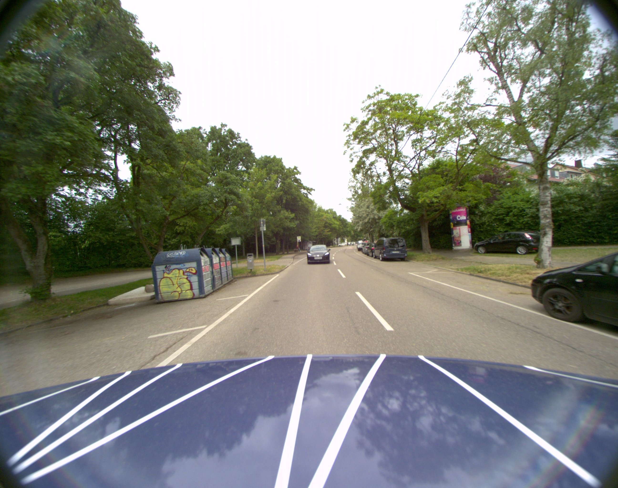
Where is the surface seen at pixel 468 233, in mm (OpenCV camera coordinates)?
(13280, -1076, 18259)

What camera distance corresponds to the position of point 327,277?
1139 centimetres

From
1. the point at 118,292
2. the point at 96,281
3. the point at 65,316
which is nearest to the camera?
the point at 65,316

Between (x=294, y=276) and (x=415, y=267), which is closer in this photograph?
(x=294, y=276)

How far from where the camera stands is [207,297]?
7430 mm

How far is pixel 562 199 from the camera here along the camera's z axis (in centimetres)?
1474

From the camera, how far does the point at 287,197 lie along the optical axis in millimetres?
36815

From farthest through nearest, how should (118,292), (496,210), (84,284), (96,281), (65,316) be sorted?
1. (496,210)
2. (96,281)
3. (84,284)
4. (118,292)
5. (65,316)

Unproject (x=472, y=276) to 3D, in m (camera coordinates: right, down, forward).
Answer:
(7.25, 1.35, 9.69)

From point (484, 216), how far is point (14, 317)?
2795cm

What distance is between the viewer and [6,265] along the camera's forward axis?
1538 centimetres

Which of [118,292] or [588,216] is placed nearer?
[118,292]

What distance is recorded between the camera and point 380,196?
656 inches

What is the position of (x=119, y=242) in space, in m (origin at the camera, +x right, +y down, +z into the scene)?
(-19.60, -0.37, 22.31)

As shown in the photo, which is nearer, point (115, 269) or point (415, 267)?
point (415, 267)

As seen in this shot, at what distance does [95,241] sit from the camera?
19071mm

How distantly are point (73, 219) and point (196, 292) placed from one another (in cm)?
2011

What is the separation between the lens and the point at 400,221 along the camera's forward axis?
24.6 meters

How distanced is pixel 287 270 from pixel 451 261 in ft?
37.8

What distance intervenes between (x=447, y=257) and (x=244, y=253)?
2741cm

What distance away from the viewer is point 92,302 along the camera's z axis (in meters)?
7.82

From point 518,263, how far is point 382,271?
7346 mm

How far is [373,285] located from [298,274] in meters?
4.69
